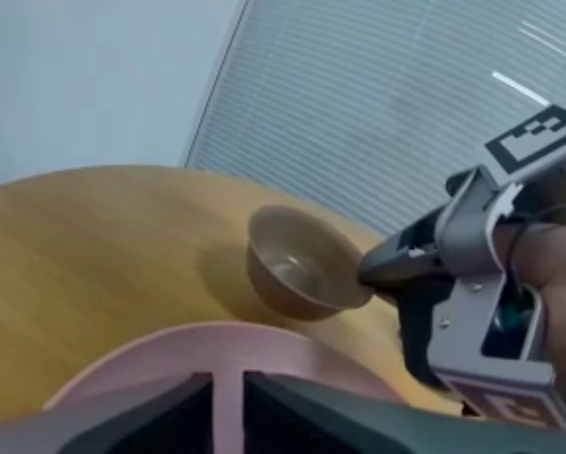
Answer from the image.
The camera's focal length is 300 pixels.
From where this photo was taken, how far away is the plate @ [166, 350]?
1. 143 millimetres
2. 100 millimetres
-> 1.
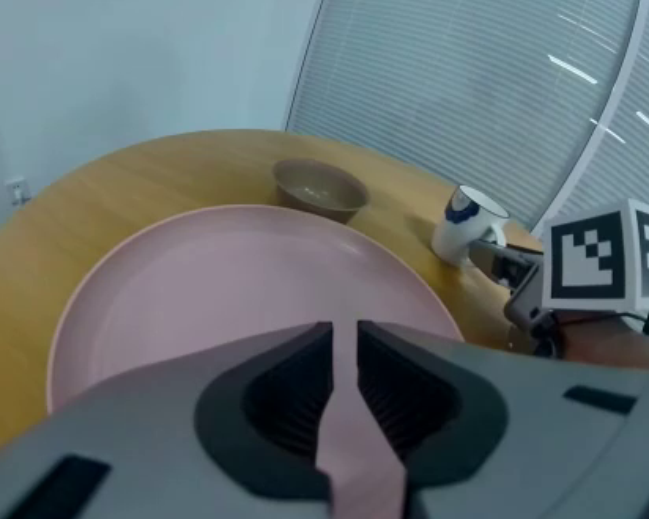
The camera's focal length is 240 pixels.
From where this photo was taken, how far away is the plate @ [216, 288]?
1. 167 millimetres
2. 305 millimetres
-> 1.
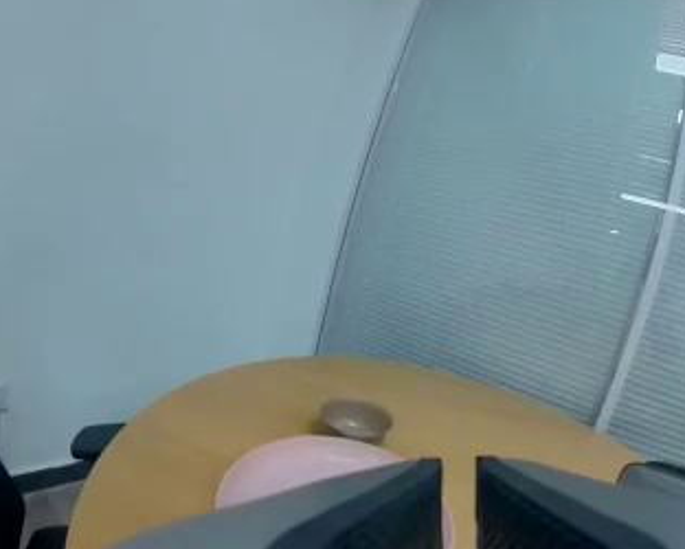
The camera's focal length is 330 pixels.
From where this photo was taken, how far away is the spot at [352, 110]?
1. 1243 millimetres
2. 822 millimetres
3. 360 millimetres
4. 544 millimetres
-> 1.
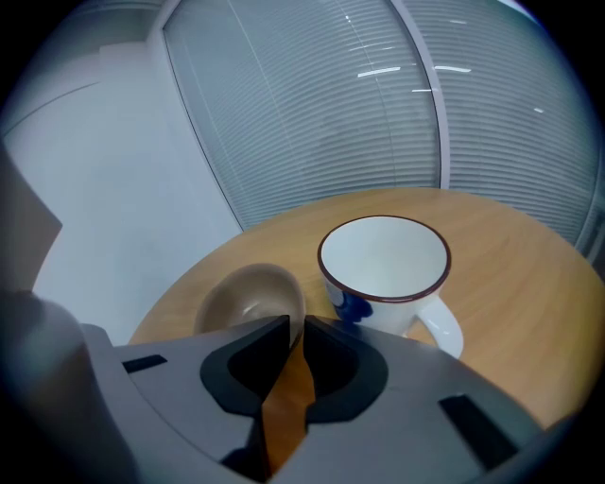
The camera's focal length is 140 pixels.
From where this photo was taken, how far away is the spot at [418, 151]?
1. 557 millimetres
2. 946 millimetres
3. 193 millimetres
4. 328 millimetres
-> 4.
